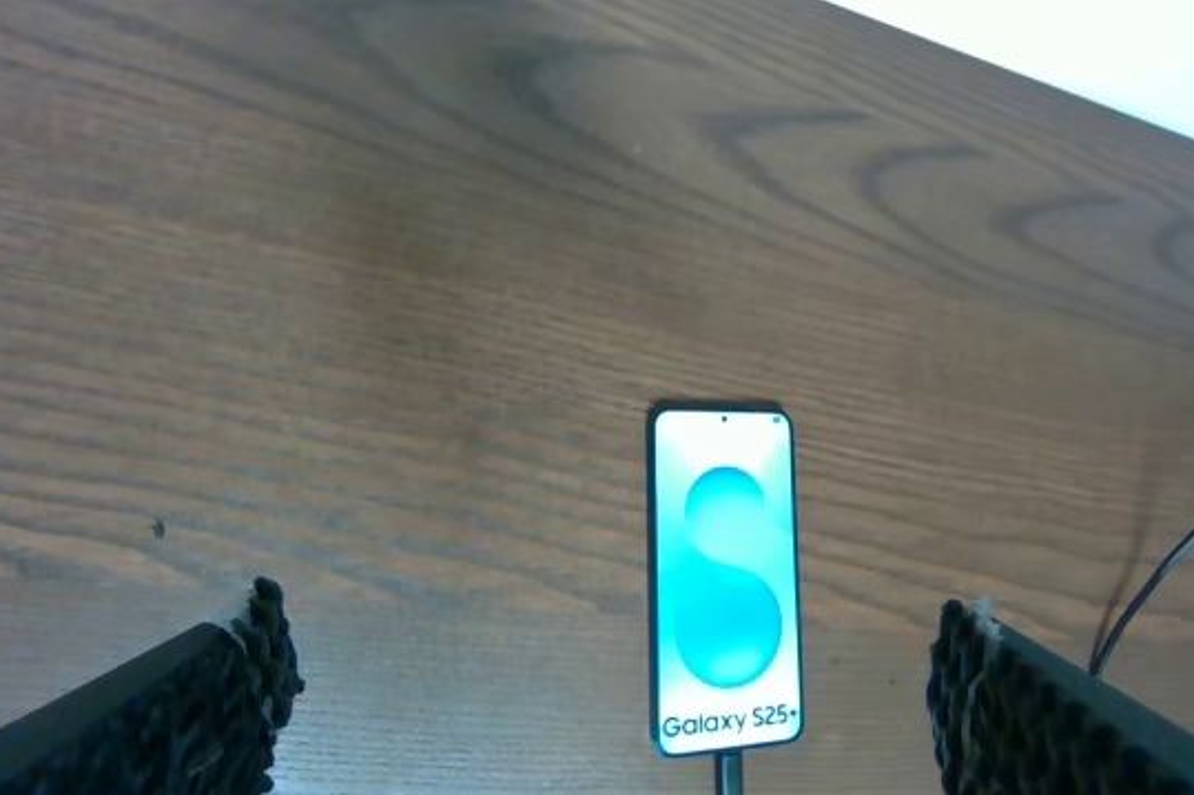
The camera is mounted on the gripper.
how long is the phone at 725,572
[m] Number only.

0.158

Give me the range from the camera to the phone at 725,572. [m] Number only.

0.336

